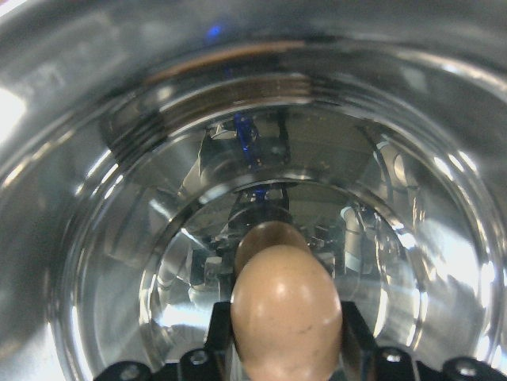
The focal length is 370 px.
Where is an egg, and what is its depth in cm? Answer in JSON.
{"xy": [284, 305], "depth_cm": 12.7}
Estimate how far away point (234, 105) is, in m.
0.15
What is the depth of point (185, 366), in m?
0.11
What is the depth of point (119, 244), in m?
0.17
